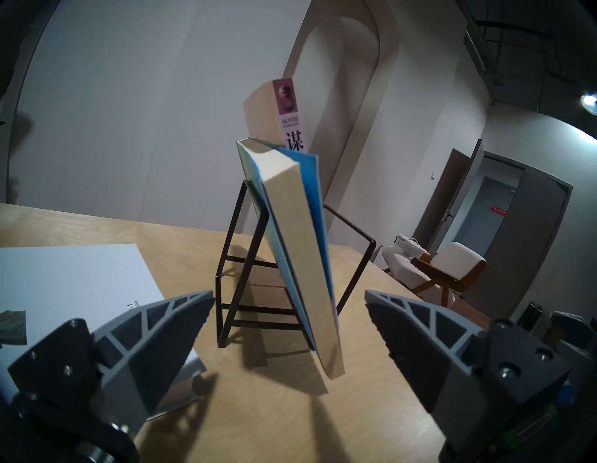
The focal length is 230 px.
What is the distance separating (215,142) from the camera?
44.43 inches

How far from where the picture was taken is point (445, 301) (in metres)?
1.911

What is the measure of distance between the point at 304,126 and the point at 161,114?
91.1cm

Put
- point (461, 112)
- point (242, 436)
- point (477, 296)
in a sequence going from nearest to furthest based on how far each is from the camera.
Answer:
point (242, 436) < point (461, 112) < point (477, 296)

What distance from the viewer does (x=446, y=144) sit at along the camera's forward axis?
2630 millimetres

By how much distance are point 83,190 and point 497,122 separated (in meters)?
4.801

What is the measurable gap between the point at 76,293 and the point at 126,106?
1238 mm

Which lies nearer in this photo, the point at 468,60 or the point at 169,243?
the point at 169,243

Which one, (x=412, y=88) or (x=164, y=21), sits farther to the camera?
(x=412, y=88)

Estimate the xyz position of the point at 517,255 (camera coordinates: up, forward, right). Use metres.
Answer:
(-0.348, 2.553, 3.035)

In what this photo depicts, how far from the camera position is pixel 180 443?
119 mm

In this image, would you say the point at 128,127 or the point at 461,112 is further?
the point at 461,112

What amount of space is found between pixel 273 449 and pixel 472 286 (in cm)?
392.5

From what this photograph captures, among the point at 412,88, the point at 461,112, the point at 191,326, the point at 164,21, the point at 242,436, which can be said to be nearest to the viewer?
the point at 191,326

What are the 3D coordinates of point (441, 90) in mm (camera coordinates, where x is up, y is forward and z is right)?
(1271, 1808, 1353)

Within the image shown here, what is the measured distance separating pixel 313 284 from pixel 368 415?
0.549 ft

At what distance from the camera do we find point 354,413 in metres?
0.186

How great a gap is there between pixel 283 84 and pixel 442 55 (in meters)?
2.471

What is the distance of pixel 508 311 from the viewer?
2567 millimetres

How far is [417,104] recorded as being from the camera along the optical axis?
1.731 metres

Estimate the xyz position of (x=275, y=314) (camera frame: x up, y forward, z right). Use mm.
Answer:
(-106, 280, -22)

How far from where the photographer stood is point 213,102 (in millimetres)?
1039

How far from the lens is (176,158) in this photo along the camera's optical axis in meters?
1.073
